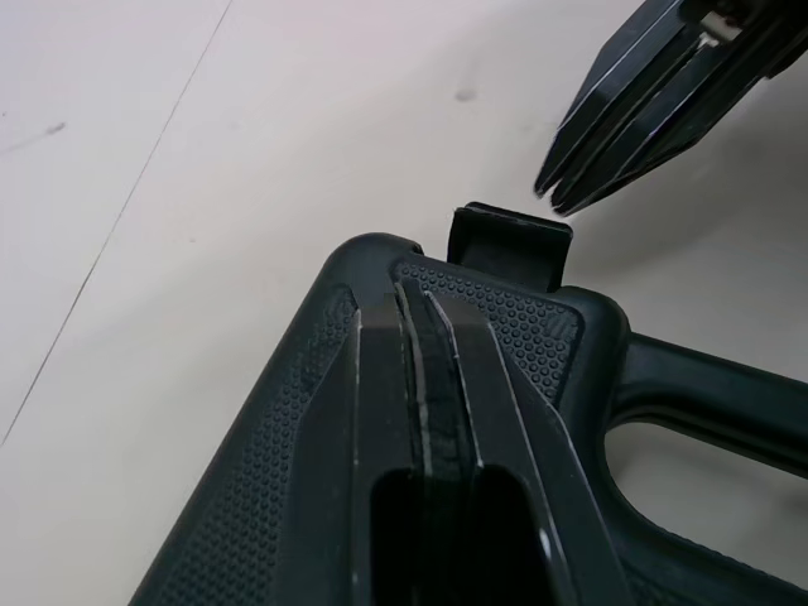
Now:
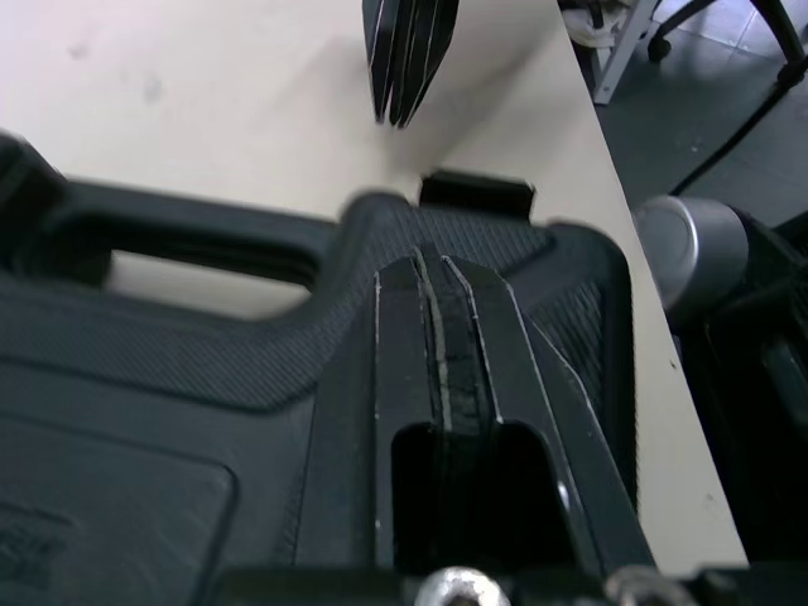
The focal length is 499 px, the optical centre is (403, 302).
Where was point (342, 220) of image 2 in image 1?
moved
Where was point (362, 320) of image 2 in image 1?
on the gripper
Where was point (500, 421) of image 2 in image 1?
on the gripper
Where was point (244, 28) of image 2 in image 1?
out of view
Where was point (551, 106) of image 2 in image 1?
out of view
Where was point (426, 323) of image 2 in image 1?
on the gripper
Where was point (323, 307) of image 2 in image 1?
moved
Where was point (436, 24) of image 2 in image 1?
moved
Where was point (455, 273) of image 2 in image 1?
on the gripper
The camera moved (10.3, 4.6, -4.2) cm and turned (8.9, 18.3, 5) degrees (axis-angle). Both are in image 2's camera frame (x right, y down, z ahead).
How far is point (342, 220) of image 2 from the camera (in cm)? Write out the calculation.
Same point in image 1: it moved, so can't triangulate
Depth by eye ≈ 12.0 cm
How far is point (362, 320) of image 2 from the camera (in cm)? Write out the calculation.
Same point in image 1: it moves with the camera, so can't triangulate
Depth by eye ≈ 7.1 cm
